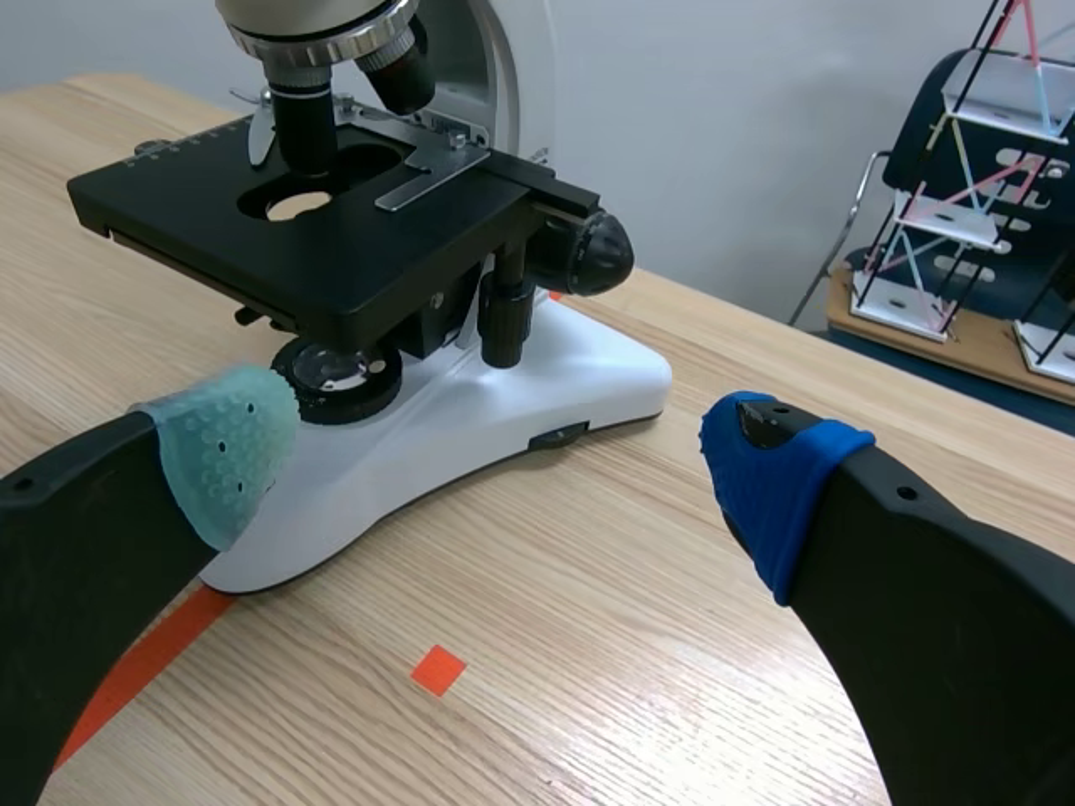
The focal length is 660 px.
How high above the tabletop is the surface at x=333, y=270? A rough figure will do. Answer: Relative to the tabletop, the height of the surface at x=333, y=270 is 18cm.
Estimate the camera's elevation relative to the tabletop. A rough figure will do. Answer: The camera is 31cm above the tabletop.
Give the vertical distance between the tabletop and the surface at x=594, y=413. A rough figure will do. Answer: Measured up from the tabletop, the surface at x=594, y=413 is at 3cm.
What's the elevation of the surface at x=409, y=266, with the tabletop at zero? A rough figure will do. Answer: The surface at x=409, y=266 is 18cm above the tabletop.
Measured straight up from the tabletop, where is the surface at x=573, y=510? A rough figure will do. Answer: Measured up from the tabletop, the surface at x=573, y=510 is at 0cm.
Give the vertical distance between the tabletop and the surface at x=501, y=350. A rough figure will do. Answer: The surface at x=501, y=350 is 9cm above the tabletop.
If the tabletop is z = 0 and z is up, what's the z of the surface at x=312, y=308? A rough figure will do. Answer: The surface at x=312, y=308 is 18cm above the tabletop.
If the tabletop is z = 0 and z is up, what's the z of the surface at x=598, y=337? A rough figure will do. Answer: Relative to the tabletop, the height of the surface at x=598, y=337 is 5cm.
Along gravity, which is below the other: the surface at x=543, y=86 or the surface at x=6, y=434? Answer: Of the surface at x=543, y=86 and the surface at x=6, y=434, the surface at x=6, y=434 is lower.
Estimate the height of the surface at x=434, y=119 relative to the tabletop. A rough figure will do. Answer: Relative to the tabletop, the height of the surface at x=434, y=119 is 19cm.
